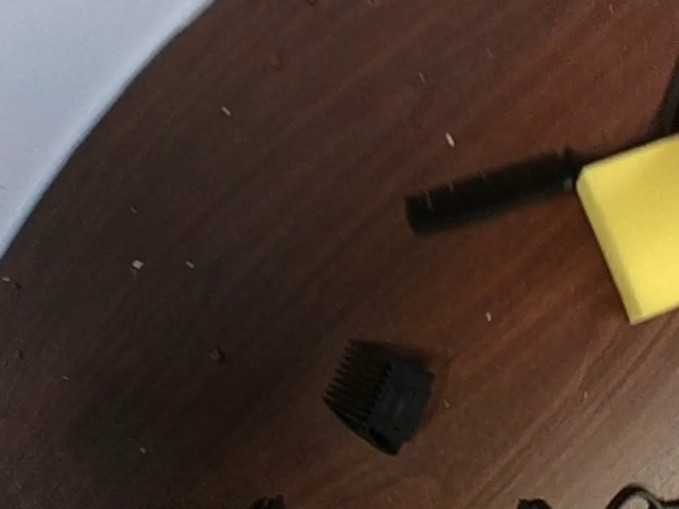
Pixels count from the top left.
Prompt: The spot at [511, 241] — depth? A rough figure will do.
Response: about 26 cm

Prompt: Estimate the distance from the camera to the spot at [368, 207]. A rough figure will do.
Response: about 30 cm

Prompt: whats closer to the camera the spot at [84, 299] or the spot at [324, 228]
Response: the spot at [324, 228]

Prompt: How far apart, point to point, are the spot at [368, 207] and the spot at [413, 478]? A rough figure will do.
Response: about 17 cm

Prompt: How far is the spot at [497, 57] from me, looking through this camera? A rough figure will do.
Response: about 29 cm

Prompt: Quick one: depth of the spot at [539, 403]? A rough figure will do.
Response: about 23 cm

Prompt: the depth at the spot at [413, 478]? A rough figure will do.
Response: about 25 cm

